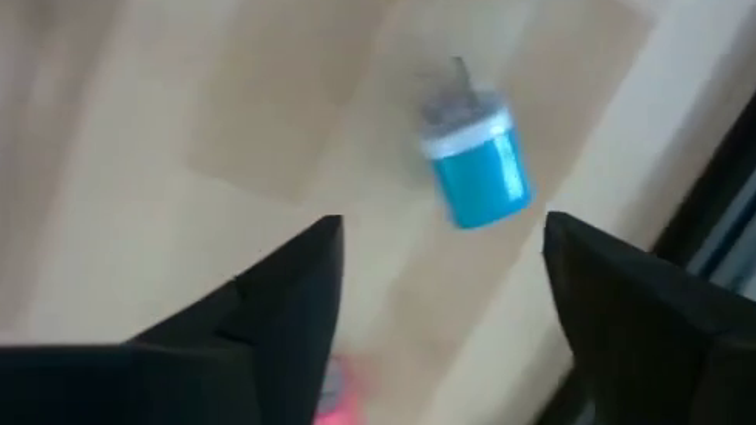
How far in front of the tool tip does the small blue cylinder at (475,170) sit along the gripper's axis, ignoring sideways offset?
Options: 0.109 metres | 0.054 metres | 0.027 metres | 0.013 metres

0.054 metres

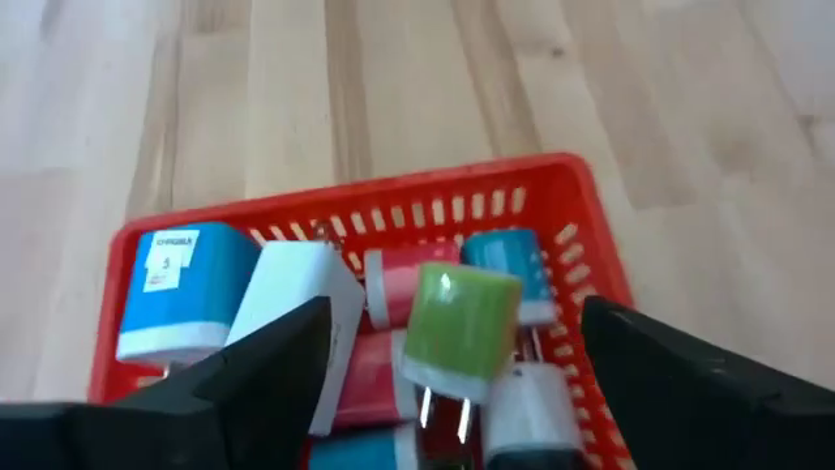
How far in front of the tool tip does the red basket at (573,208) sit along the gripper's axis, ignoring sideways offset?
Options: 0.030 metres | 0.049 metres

0.030 metres

